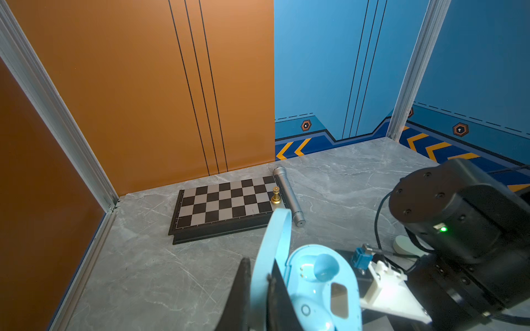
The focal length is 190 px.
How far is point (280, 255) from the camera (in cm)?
9.7
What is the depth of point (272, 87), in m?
0.633
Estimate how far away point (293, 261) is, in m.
0.117
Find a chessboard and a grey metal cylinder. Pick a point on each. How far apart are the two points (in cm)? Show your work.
Chessboard: pixel (218, 209), depth ≈ 50.7 cm
Grey metal cylinder: pixel (280, 173), depth ≈ 61.9 cm
Gap in the image plane ≈ 20.3 cm
Depth gap = 61.9 - 50.7 = 11.2 cm
Distance = sqrt(gap in the image plane^2 + depth gap^2) = sqrt(20.3^2 + 11.2^2) = 23.2 cm
